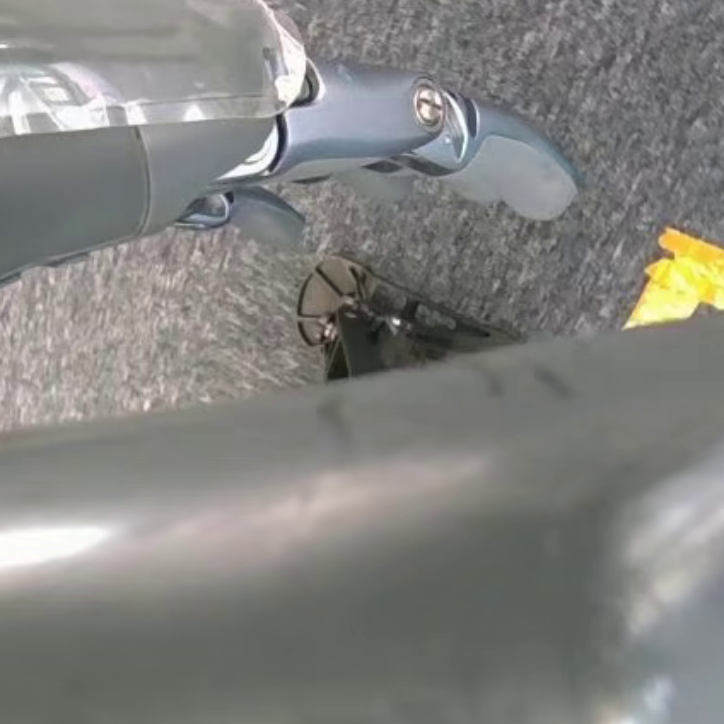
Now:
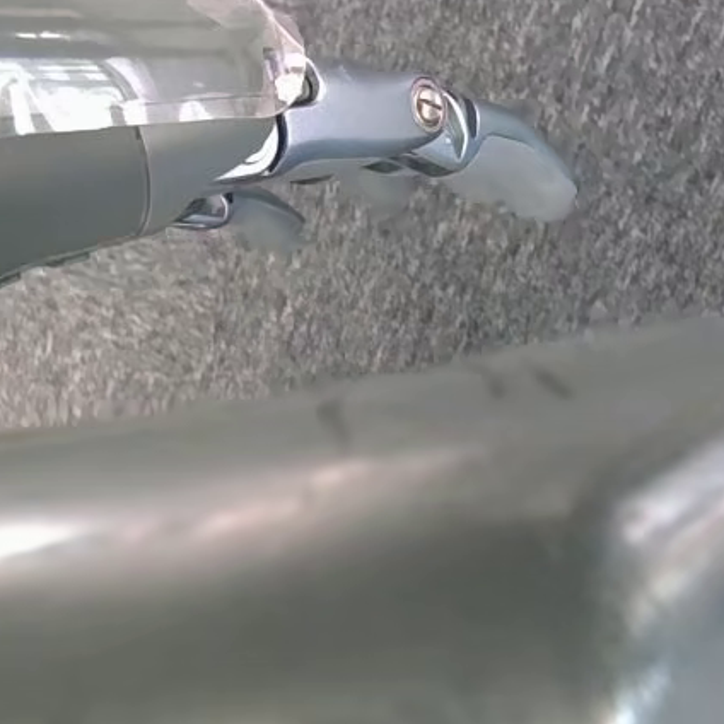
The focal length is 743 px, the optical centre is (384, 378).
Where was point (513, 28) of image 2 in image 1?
out of view
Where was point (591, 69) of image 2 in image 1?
out of view
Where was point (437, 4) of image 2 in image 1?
out of view
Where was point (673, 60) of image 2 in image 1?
out of view
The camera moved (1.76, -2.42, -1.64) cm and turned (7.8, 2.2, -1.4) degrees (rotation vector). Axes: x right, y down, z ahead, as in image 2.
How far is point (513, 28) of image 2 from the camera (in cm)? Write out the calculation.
Match in image 1: out of view, so can't triangulate
Estimated depth ~ 41.5 cm
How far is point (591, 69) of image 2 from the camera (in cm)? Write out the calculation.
Match in image 1: out of view, so can't triangulate
Estimated depth ~ 40.6 cm
